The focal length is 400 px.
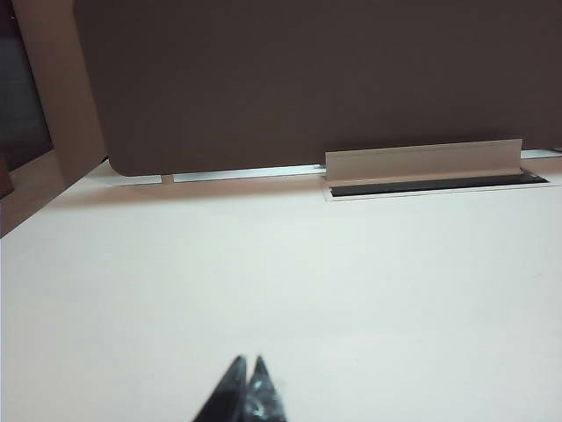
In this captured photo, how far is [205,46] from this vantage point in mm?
719

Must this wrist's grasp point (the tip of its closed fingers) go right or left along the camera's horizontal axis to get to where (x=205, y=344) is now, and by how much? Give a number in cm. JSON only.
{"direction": "left", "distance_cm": 6.8}

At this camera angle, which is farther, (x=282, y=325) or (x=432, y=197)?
(x=432, y=197)

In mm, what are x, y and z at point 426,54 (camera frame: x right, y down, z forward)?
(253, -289, 737)

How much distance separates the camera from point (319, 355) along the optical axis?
1.143 ft

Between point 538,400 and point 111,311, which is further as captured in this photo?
point 111,311

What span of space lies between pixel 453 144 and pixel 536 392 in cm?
56.6

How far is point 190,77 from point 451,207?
20.21 inches

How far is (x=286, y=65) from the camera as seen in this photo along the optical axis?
736 mm

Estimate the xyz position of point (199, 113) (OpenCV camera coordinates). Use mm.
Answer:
(-172, -190, 773)

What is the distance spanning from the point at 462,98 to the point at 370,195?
0.924 ft

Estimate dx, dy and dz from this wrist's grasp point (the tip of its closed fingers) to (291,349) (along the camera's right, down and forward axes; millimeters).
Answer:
(12, 85, 263)

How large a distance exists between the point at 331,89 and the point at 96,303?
54.4cm

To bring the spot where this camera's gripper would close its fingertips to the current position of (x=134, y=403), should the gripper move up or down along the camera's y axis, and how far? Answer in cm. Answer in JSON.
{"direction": "down", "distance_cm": 11.2}

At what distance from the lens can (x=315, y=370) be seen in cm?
33.3

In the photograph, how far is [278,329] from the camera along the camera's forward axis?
0.38m

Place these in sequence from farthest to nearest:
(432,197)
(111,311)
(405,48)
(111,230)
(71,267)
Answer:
(405,48), (432,197), (111,230), (71,267), (111,311)

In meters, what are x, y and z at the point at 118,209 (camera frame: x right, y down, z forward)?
(-0.301, -0.004, 0.707)

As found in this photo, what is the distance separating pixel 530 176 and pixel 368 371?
0.60 m

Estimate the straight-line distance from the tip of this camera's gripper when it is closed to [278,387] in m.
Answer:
0.25

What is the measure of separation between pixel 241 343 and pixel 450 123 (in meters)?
0.64

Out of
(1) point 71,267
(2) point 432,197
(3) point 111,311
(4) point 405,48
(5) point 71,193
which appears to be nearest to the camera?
(3) point 111,311

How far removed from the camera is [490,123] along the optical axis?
80.3 cm

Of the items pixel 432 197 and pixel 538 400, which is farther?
pixel 432 197

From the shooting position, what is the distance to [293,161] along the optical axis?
0.82m

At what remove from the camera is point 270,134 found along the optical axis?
79.3 cm

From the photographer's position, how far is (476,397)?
298mm
